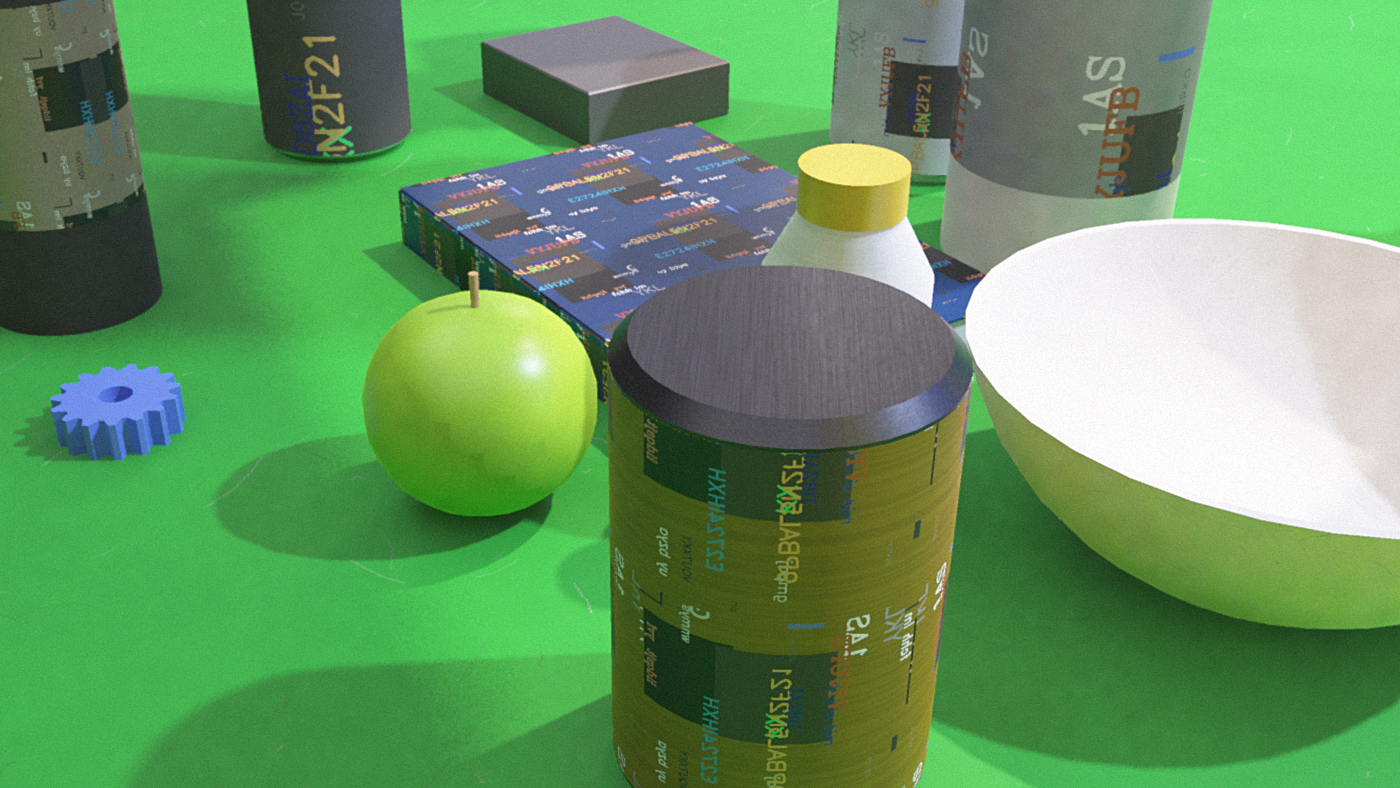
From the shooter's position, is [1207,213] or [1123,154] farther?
[1207,213]

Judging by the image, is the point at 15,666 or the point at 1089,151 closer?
the point at 15,666

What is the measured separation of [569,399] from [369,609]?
77 millimetres

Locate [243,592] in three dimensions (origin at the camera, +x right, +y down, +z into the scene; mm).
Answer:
(-123, 53, 412)

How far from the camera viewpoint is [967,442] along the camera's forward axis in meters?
0.485

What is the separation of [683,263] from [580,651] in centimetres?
18.7

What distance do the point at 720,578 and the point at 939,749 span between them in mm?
98

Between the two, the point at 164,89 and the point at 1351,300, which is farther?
the point at 164,89

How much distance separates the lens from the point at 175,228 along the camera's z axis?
61.6 centimetres

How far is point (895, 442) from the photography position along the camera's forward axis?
28.4 centimetres

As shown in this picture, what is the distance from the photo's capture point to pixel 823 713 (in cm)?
31.2

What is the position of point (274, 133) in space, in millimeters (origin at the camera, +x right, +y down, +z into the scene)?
(-188, -115, 677)

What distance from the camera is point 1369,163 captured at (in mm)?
702

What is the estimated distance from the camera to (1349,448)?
0.467 meters

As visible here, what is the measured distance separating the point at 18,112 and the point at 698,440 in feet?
1.051

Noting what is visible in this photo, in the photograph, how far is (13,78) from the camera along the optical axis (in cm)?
48.9

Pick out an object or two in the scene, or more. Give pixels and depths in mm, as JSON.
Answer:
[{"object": "box", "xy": [604, 79], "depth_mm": 703}, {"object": "bowl", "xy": [1209, 409], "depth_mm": 483}]

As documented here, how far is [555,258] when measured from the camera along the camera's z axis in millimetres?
542
